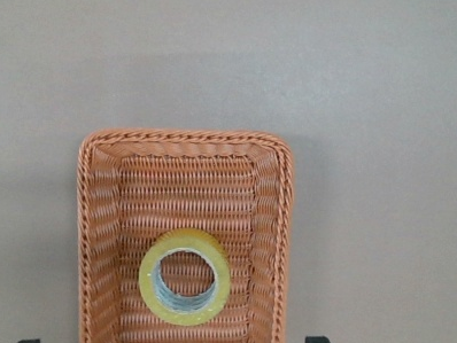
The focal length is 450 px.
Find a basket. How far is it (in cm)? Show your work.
Pixel: (148, 182)
Edge pixels: (80, 270), (286, 270)
Size in the image = 286 - 80 = 206 px
Real size: about 24.3 cm
Distance from the camera = focal length * real size / size in the image = 450 * 24.3 / 206 = 53.1 cm
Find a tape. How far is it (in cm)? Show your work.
Pixel: (176, 309)
Edge pixels: (139, 277), (230, 277)
Size in the image = 230 - 139 = 91 px
Real size: about 10.9 cm
Distance from the camera = focal length * real size / size in the image = 450 * 10.9 / 91 = 53.9 cm
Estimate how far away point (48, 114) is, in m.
0.560
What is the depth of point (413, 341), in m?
0.581
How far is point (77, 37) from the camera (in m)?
0.546
